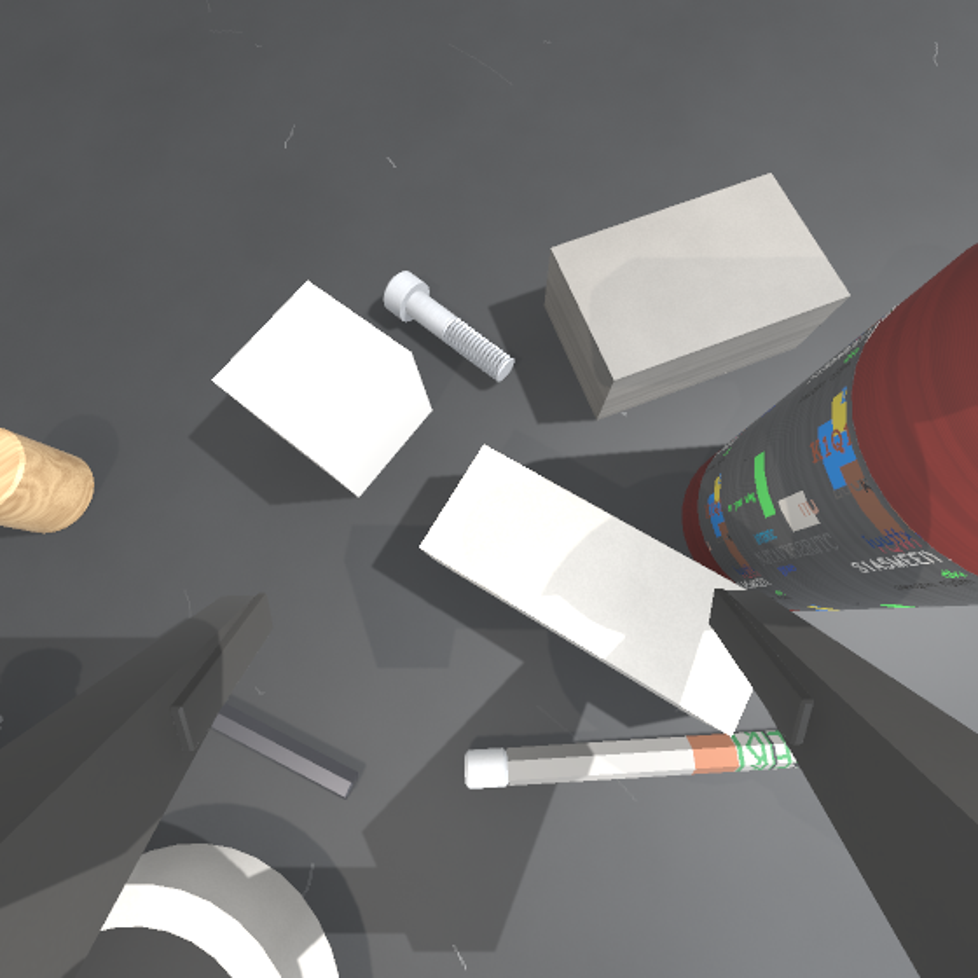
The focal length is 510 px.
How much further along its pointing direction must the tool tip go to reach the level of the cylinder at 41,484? 4.5 cm or so.
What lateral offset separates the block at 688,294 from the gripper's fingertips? It's 6.1 cm right.
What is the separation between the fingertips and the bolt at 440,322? I'd put it at 10.4 cm.
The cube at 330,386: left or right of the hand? Left.
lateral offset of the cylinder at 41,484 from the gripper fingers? Around 14.0 cm left.
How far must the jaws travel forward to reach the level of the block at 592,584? Estimated 1.5 cm.
